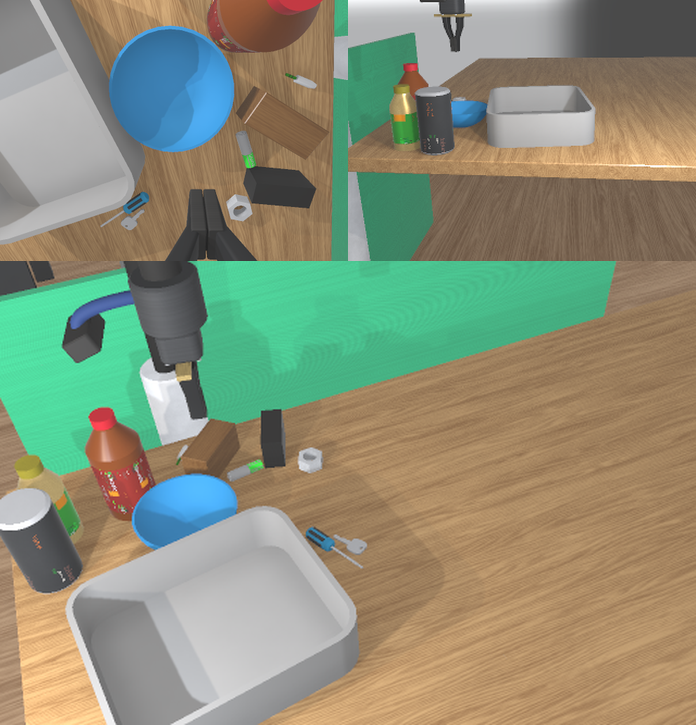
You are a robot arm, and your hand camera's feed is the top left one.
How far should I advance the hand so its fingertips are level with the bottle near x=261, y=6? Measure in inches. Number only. 1.3
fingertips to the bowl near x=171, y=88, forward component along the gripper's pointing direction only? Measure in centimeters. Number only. 16.1
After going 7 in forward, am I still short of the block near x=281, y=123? No
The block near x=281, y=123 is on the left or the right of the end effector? right
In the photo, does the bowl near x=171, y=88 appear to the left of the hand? Yes
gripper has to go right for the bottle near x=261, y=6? Yes
